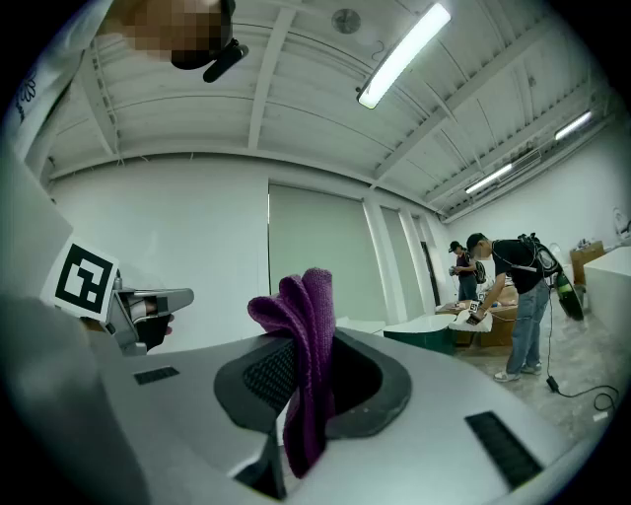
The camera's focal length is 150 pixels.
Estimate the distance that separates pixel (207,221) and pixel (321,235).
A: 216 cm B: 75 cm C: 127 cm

C: 127 cm

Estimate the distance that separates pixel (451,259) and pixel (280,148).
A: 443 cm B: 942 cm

A: 443 cm

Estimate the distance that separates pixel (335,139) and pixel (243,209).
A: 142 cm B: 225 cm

A: 142 cm

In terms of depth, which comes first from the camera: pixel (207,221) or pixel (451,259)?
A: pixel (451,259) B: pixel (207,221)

B: pixel (207,221)

